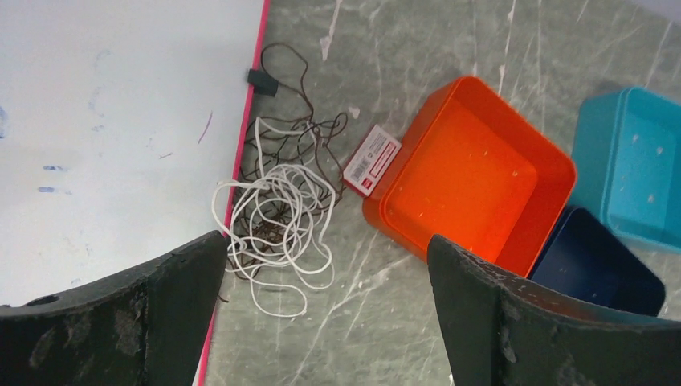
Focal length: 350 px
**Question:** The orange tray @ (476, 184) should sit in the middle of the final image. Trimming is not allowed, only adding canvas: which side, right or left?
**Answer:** right

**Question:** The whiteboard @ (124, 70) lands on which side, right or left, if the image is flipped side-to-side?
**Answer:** right

